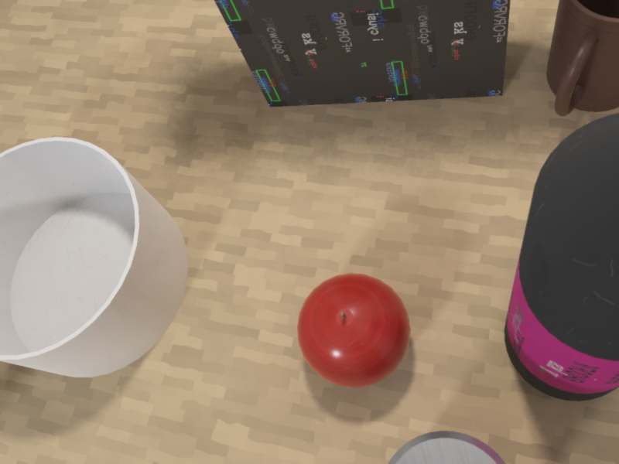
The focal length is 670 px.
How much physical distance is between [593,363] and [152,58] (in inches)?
19.08

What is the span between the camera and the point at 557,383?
40.3cm

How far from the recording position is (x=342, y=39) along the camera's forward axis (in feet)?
1.601

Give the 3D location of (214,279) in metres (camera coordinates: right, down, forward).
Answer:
(-0.077, 0.039, 0.541)

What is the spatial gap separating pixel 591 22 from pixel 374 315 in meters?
0.237

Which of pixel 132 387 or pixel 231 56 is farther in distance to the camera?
pixel 231 56

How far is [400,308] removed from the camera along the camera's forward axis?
1.460 feet

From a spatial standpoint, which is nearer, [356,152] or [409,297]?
[409,297]

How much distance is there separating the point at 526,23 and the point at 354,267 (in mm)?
255

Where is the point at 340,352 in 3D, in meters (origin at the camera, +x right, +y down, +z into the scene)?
(0.020, 0.078, 0.429)

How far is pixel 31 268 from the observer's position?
22.79 inches

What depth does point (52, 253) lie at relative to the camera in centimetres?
58.0

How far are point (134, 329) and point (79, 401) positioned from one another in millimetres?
90

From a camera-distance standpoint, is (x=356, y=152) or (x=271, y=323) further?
(x=356, y=152)

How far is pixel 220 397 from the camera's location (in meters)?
0.505

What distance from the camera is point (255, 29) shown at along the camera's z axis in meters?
0.486

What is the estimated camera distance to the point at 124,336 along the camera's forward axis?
0.489 meters
